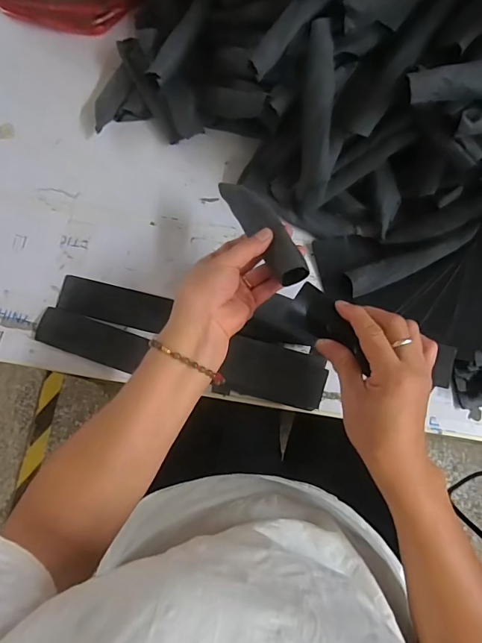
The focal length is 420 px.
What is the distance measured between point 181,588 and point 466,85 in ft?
1.47

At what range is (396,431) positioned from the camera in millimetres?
317

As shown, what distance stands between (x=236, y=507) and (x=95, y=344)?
0.25m

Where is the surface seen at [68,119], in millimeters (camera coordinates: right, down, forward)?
(-233, -272, 561)

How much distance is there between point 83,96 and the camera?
22.22 inches

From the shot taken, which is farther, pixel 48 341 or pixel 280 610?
pixel 48 341

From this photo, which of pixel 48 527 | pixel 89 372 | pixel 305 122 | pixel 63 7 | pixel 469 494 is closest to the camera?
pixel 48 527

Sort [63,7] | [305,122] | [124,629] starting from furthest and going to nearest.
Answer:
[63,7], [305,122], [124,629]

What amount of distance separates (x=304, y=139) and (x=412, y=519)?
0.38m

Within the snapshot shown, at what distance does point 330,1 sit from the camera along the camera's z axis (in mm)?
404

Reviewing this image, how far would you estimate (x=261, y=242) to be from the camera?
1.329ft

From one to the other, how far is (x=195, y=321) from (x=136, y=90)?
14.74 inches

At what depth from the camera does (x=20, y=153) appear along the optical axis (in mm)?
553

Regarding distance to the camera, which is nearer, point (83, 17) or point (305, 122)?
point (305, 122)

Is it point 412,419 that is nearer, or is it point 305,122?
point 412,419

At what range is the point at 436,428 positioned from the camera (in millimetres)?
475

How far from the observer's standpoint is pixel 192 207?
0.54 metres

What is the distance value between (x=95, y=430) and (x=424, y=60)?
45.9 cm

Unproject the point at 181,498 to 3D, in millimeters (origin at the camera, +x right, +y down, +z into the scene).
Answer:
(-66, 198, 467)

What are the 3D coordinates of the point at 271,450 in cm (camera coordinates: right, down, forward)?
(4.5, 18.8, 60.5)

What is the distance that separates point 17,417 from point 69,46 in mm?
1027

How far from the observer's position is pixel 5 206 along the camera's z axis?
1.758 feet

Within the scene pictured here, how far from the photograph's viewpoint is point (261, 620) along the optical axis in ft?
0.73
